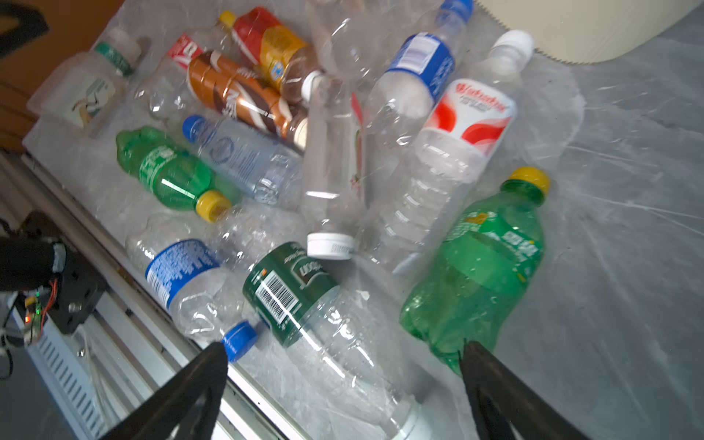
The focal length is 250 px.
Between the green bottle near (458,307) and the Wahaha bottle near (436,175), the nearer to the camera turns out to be the green bottle.
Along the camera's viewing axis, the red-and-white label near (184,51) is 29.4 cm out.
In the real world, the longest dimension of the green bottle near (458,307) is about 15.8 cm.
